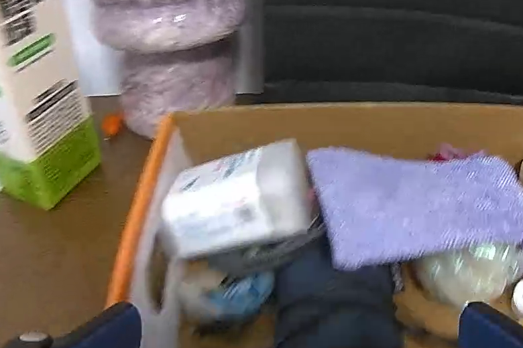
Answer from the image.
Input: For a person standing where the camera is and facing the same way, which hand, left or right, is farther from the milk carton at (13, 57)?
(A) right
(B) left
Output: A
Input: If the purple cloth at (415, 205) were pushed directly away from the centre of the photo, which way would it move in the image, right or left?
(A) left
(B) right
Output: B
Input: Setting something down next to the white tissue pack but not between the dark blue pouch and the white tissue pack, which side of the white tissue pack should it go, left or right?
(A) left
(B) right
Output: A
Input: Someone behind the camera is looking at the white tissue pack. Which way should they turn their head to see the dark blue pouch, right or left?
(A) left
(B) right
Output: B
